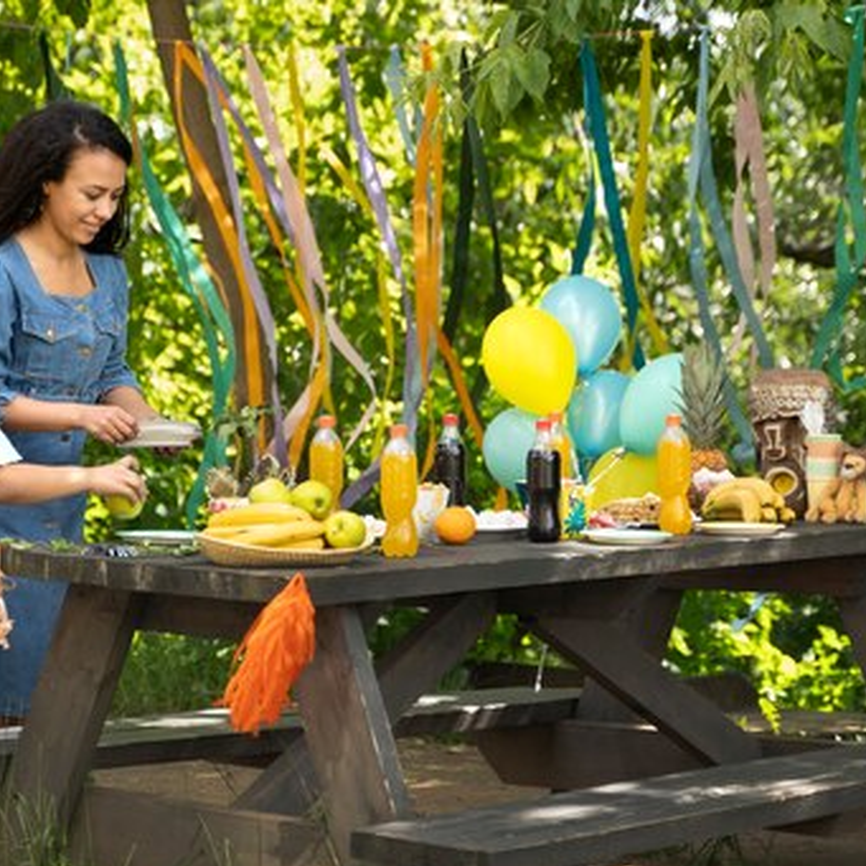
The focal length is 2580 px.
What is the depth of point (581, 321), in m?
6.359
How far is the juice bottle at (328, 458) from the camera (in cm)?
518.8
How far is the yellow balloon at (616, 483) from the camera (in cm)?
622.7
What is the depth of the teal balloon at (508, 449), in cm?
627.7
